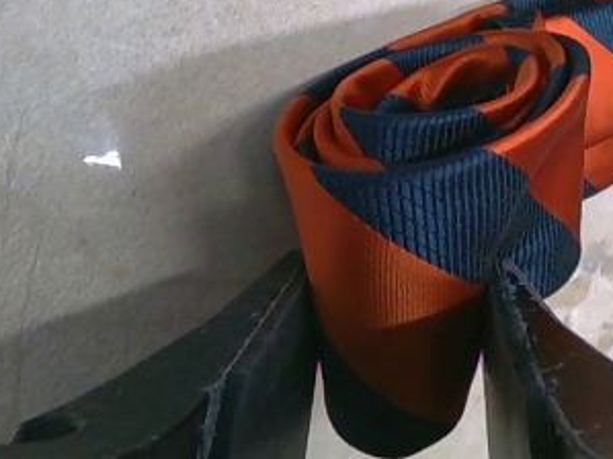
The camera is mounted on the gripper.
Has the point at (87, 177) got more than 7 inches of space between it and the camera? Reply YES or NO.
NO
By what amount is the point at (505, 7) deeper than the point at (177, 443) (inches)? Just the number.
4.1
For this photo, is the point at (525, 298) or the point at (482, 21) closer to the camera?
point at (525, 298)
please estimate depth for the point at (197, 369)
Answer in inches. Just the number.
3.7
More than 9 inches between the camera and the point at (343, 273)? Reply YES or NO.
NO
